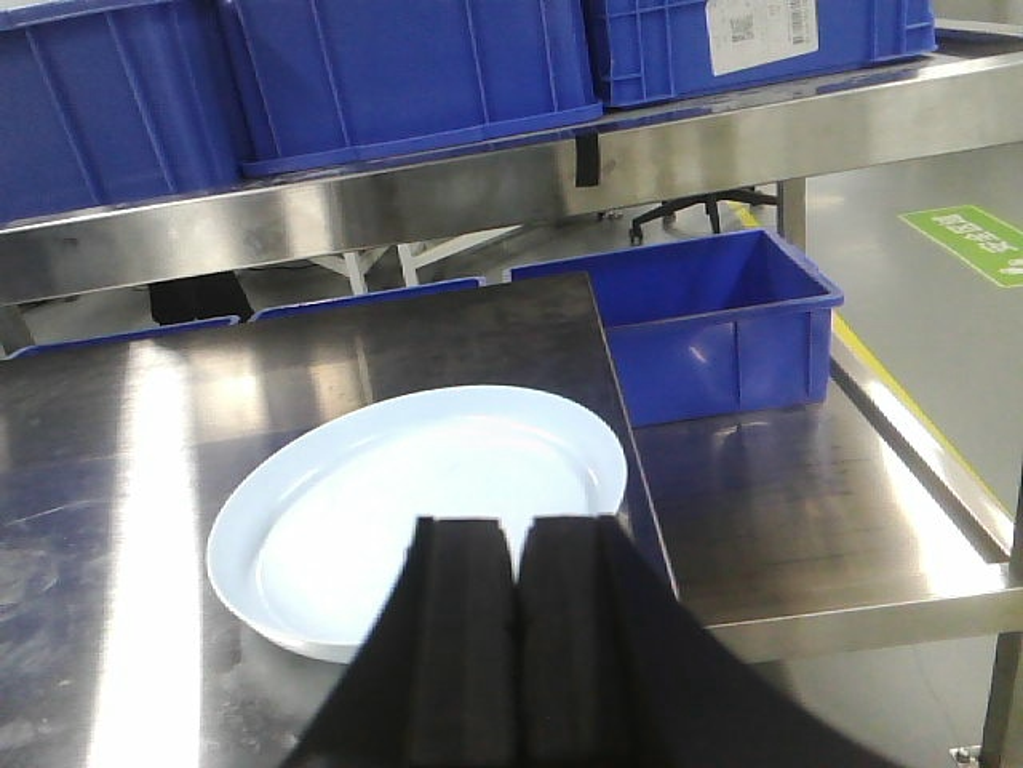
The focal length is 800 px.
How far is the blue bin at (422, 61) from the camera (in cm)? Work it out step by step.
True span ≈ 31.7 cm
Edge pixels: (242, 87), (584, 38)
Apparent span = √((584 − 242)² + (87 − 38)²) = 345 px
Distance from the camera = focal length × true span ÷ apparent span = 800 × 31.7 ÷ 345 = 73.5 cm
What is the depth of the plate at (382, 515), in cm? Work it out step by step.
True span ≈ 18.0 cm
Edge pixels: (224, 604), (581, 406)
Apparent span = √((581 − 224)² + (604 − 406)²) = 408 px
Distance from the camera = focal length × true span ÷ apparent span = 800 × 18.0 ÷ 408 = 35.3 cm
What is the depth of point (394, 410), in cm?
43.0
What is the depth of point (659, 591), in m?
0.10
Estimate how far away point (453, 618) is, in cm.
9.2
